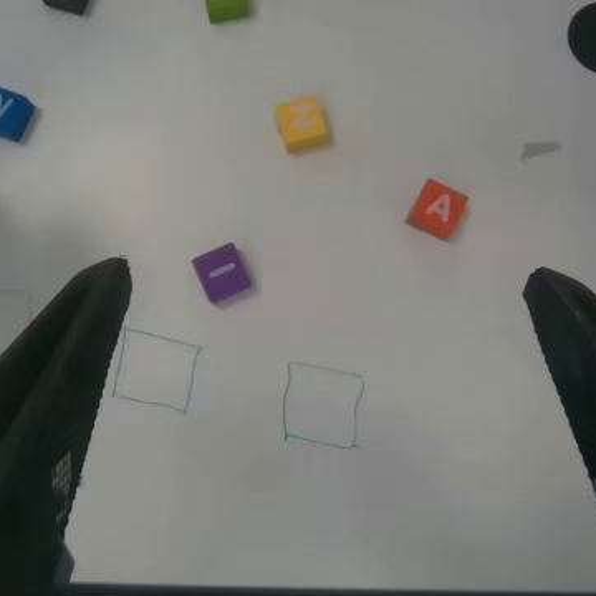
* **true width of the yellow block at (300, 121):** 1.3 in
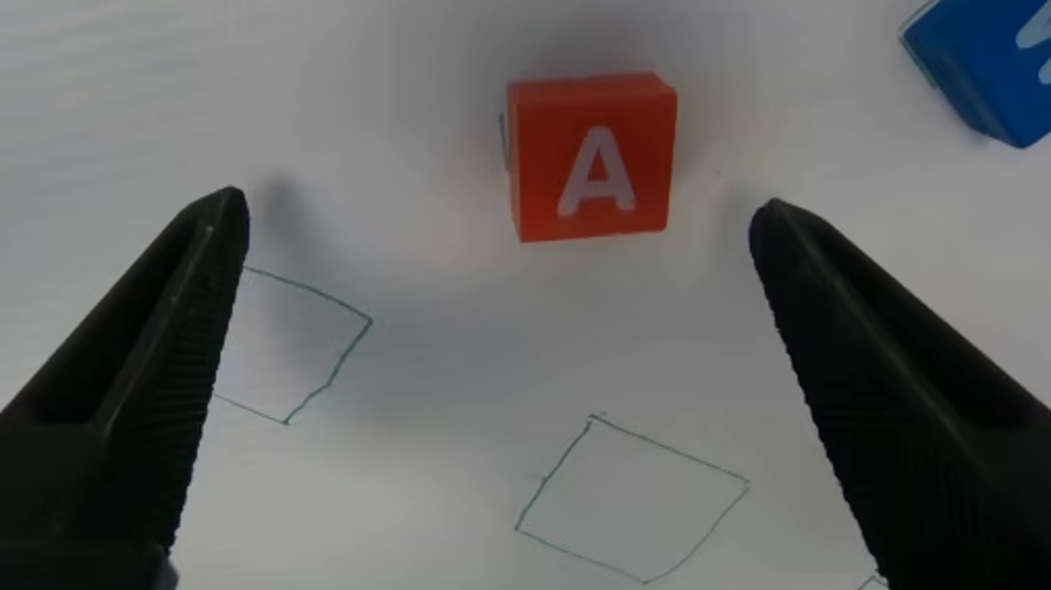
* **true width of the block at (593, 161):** 1.2 in
